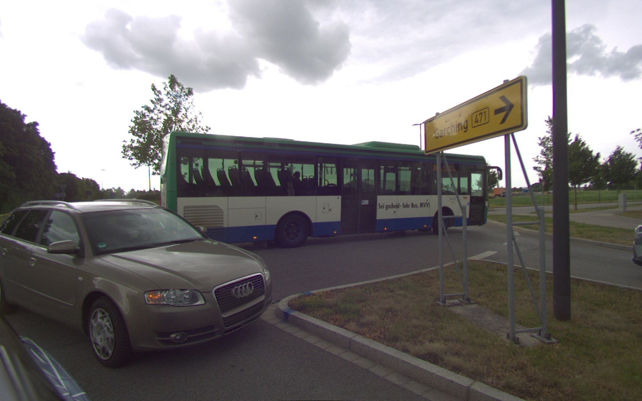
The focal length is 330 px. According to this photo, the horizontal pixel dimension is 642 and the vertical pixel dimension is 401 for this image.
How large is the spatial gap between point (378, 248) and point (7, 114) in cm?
5150

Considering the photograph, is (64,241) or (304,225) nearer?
(64,241)

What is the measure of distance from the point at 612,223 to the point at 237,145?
771 inches

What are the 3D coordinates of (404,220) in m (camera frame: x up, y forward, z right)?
(-0.69, 11.07, 2.93)

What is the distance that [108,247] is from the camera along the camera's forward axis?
5180 mm

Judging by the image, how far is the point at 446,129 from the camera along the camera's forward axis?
13.5 feet

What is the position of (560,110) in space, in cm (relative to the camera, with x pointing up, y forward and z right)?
(69, 266, 195)

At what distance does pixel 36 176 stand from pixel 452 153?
57.6 m

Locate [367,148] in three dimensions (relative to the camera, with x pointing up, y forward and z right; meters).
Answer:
(1.54, 10.31, 1.58)

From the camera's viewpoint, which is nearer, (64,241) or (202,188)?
(64,241)

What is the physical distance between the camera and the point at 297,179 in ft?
30.3

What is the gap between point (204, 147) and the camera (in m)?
8.02

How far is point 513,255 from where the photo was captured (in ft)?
25.8

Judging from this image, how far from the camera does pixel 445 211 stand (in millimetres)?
12107

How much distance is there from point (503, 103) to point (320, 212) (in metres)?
6.75

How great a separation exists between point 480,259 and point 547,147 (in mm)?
4545

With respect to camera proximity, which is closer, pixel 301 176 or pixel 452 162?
pixel 301 176

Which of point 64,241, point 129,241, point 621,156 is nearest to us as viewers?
point 64,241

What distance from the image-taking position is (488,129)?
3.33 m

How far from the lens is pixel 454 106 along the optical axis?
3.87 meters

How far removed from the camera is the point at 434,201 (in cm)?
1161

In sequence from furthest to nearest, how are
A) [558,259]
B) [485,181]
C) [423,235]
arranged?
[485,181]
[423,235]
[558,259]

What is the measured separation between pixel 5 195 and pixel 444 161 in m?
51.6
